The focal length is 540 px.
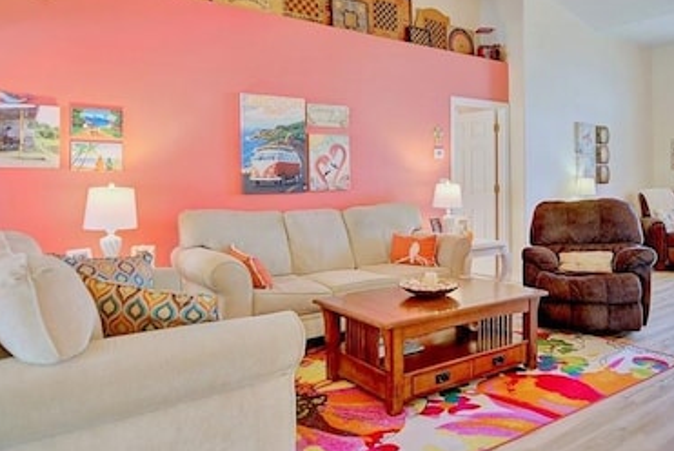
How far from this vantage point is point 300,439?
2720 millimetres

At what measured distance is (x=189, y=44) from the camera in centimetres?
447

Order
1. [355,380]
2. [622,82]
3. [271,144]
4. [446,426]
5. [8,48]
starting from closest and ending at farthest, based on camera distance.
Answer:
1. [446,426]
2. [355,380]
3. [8,48]
4. [271,144]
5. [622,82]

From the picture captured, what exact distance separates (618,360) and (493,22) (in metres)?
4.43

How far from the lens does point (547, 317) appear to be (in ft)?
13.7

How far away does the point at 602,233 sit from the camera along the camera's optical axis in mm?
4612

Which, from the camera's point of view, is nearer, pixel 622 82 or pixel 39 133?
pixel 39 133

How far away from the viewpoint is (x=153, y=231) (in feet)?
14.7

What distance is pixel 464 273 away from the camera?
4609 millimetres

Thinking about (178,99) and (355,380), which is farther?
(178,99)

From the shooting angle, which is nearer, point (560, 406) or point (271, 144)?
point (560, 406)

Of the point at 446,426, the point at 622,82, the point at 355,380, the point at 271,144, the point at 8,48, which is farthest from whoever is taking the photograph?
the point at 622,82

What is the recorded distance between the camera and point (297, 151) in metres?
5.00

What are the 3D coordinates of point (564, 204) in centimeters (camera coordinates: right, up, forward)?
(212, 19, 477)

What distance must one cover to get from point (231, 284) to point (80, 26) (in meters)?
2.14

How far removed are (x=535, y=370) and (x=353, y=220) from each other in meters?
2.20

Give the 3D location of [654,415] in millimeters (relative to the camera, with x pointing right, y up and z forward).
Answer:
(1635, -979, 2644)

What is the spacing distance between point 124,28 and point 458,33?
362 cm

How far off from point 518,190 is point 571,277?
221 centimetres

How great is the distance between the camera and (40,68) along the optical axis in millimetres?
3976

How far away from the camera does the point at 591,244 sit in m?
4.61

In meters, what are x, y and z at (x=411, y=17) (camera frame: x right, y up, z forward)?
(0.84, 2.32, 5.82)

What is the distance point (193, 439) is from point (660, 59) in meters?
8.34
